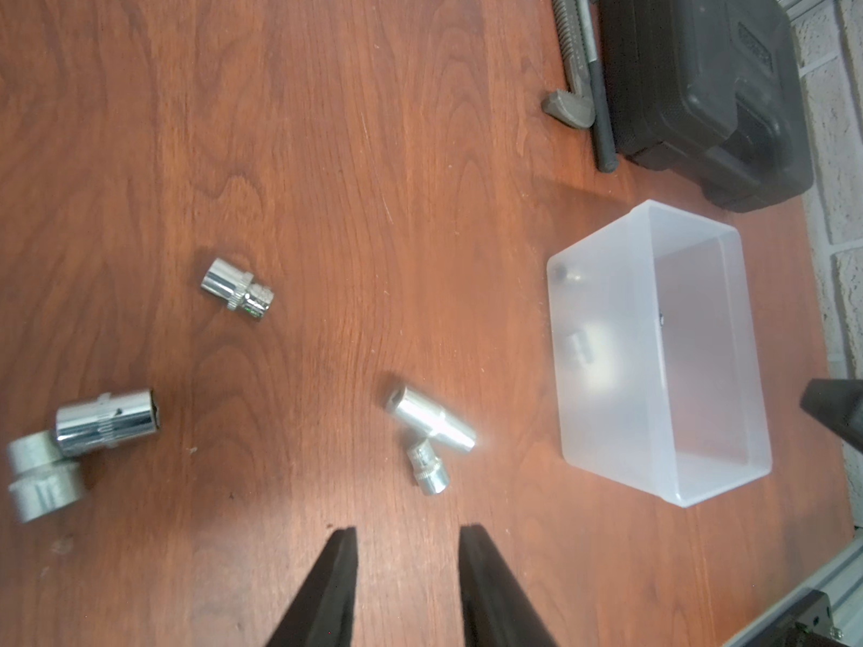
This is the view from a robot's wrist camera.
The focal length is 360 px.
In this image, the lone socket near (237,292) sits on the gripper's left.
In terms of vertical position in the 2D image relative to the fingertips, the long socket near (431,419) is further up.
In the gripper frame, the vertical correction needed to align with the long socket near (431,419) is 30 mm down.
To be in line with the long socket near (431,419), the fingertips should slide 9 mm right.
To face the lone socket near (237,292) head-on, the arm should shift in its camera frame up.
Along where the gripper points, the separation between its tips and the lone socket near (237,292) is 74 mm.
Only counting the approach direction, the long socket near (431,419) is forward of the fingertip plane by 80 mm.
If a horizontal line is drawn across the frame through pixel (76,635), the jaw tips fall above it.
